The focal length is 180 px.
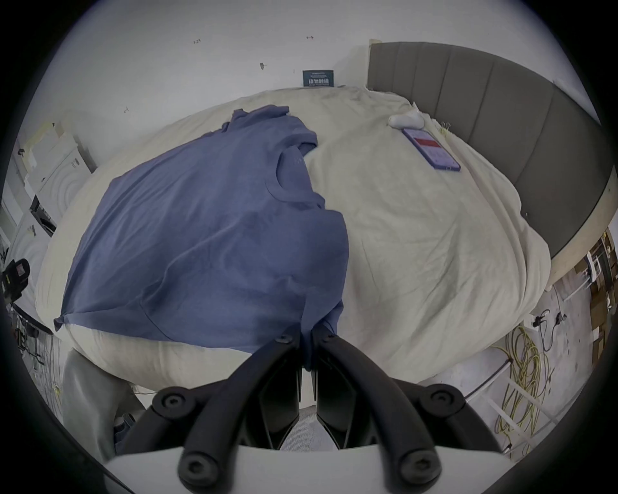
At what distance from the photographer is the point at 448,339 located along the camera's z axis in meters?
0.134

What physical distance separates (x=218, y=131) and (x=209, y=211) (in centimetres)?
31.5

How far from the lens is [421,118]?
0.345 metres

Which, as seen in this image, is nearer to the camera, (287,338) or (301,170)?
(287,338)

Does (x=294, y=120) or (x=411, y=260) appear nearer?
(x=411, y=260)

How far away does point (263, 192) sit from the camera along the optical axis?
23.3cm

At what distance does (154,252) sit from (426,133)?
0.604 m

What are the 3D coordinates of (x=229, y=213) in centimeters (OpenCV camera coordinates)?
(-10.4, -4.5, 22.0)

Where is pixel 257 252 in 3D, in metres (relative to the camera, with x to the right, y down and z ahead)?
(-0.052, 0.005, 0.181)

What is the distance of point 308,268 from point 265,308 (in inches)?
2.04

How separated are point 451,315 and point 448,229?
0.116 m

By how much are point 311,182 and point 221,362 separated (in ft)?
0.810

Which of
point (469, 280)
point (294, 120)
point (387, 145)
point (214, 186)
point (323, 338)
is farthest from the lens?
point (294, 120)

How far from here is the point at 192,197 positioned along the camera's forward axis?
0.807ft

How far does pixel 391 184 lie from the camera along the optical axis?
0.245 metres

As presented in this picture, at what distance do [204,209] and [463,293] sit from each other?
347 mm

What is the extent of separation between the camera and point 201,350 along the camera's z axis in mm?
144

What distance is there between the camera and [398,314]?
15.3 cm

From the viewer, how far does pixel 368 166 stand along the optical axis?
0.269 metres

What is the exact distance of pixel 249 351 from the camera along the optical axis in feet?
0.463

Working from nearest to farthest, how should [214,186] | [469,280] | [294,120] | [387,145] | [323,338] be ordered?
[323,338], [469,280], [214,186], [387,145], [294,120]

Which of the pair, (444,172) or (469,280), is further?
(444,172)

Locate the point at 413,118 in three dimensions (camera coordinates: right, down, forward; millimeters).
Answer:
(267, -329, 342)
